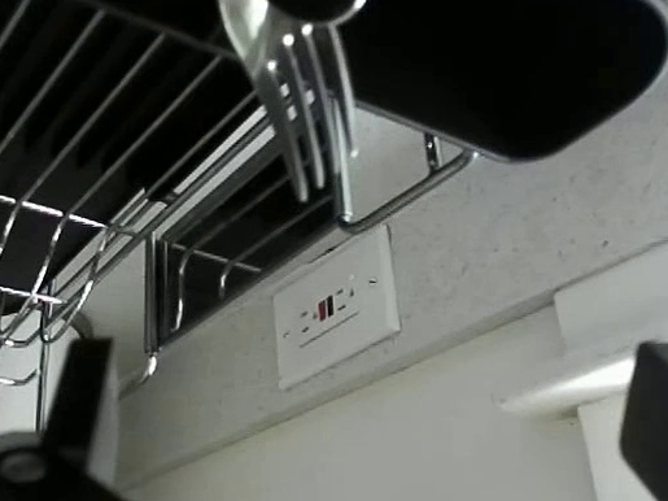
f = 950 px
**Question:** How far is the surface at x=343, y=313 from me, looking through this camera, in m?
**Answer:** 0.669 m

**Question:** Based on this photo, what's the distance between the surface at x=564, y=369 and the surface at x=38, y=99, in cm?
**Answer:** 28.6 cm

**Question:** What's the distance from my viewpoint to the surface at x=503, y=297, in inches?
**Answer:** 22.5 in

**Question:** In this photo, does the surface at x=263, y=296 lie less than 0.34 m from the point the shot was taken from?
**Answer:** nope

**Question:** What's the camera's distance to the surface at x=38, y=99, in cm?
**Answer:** 38.2 cm

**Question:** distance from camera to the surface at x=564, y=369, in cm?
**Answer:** 49.3 cm

